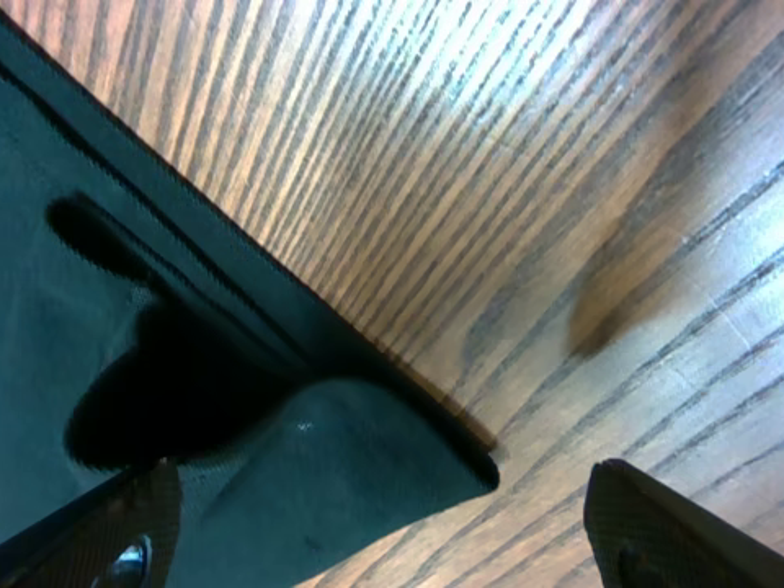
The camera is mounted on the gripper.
Is the black fabric at (0, 317) on the gripper's right or left side? Answer: left
how far ahead of the gripper tips is the black fabric at (0, 317) along its axis
A rough figure will do. Say it as you would aloud. Answer: seven centimetres
